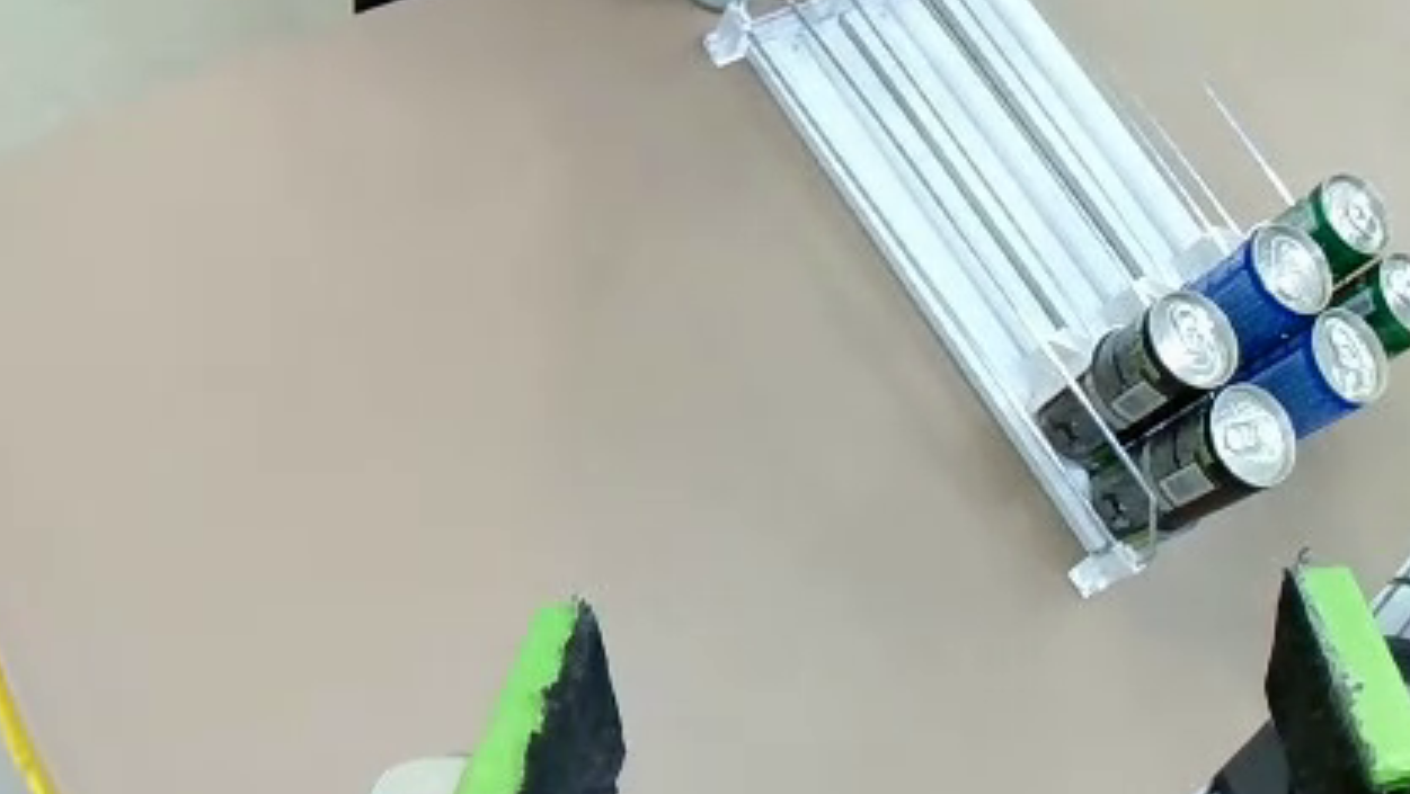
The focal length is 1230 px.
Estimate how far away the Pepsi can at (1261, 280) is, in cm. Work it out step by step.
Physical size ≈ 5.2 cm
Edge pixels: (1237, 250), (1300, 329)
Size in the image = √((1300 - 1237)² + (329 - 250)²) = 101 px
Depth = focal length · physical size / size in the image = 1230 · 5.2 / 101 = 63.3 cm
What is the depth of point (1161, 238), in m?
0.757
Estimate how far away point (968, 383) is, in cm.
66.2
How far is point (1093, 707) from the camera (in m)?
0.607
